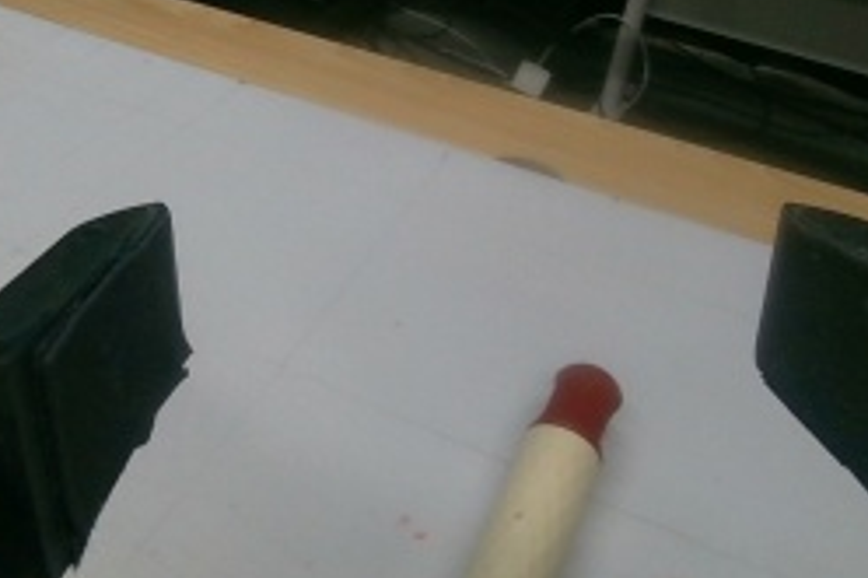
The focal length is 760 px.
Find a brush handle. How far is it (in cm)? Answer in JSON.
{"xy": [554, 467], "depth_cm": 20.8}
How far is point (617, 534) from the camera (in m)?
0.218
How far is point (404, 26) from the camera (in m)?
1.887
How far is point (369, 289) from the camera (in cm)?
28.9
